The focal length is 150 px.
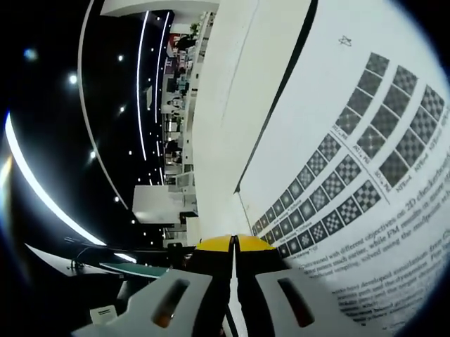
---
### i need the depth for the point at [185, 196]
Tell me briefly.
Roughly 3.85 m.

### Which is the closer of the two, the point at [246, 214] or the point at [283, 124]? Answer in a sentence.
The point at [283, 124] sits closer.

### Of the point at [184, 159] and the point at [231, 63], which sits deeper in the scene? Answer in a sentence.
The point at [184, 159] sits farther back.

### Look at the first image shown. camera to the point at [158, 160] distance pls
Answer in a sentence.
The point at [158, 160] sits about 5.20 m away.

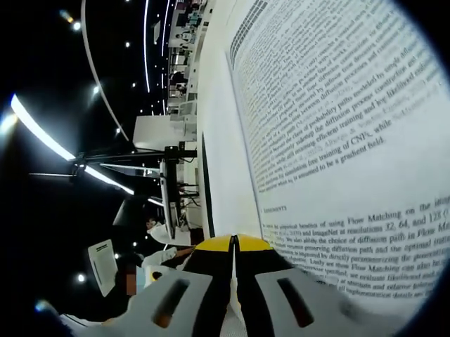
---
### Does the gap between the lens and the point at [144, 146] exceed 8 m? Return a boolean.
False

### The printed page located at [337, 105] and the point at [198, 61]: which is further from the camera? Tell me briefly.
The point at [198, 61].

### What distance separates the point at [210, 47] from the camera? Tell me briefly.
0.36 m.

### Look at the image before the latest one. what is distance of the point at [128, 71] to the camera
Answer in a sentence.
The point at [128, 71] sits about 2.76 m away.

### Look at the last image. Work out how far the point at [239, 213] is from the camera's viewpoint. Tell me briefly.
Somewhere near 0.14 m.

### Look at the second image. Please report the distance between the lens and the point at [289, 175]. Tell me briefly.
Roughly 0.07 m.

